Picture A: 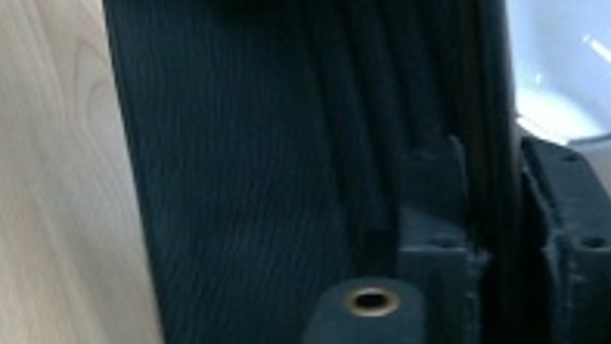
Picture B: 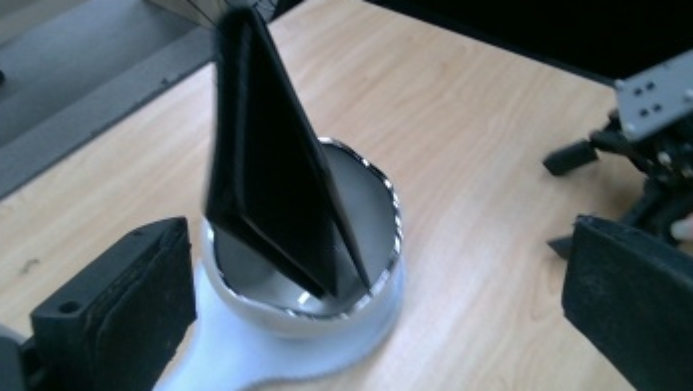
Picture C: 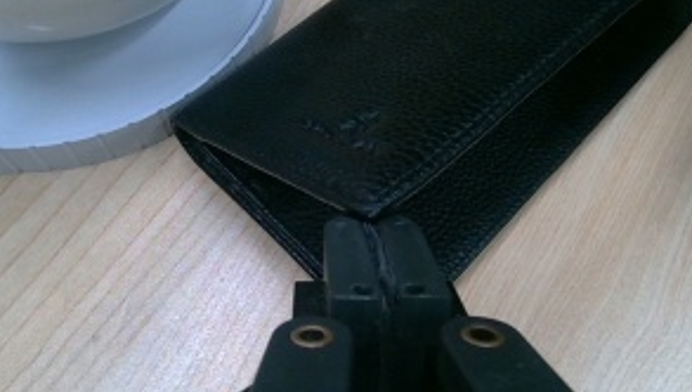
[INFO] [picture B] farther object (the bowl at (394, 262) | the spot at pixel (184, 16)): The spot at pixel (184, 16).
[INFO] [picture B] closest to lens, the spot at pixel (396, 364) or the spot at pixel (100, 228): The spot at pixel (396, 364).
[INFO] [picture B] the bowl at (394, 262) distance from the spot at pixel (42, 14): 53.6 inches.
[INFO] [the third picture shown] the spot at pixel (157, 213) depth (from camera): 6.3 inches.
